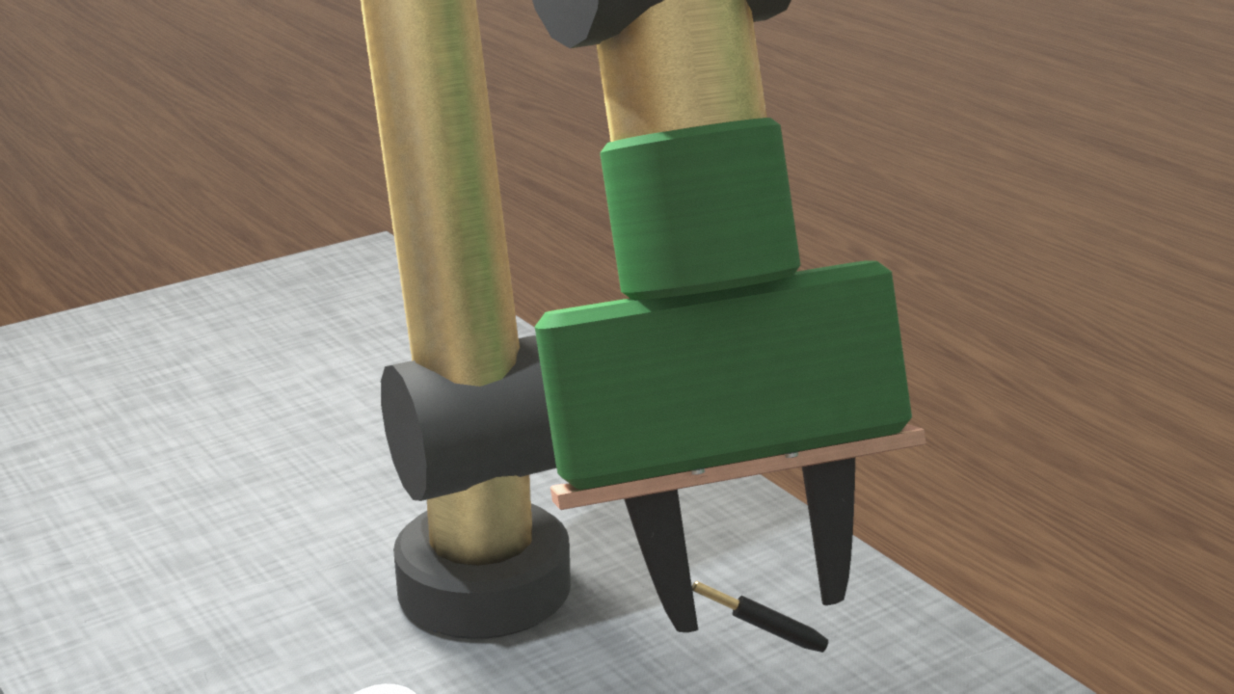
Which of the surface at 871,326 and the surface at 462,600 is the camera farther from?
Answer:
The surface at 462,600.
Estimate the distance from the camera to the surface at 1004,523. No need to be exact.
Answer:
~2288mm.
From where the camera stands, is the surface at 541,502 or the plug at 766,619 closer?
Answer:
The plug at 766,619.
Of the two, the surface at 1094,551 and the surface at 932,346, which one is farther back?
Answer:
The surface at 932,346.
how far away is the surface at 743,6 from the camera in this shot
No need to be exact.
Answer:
~587mm.
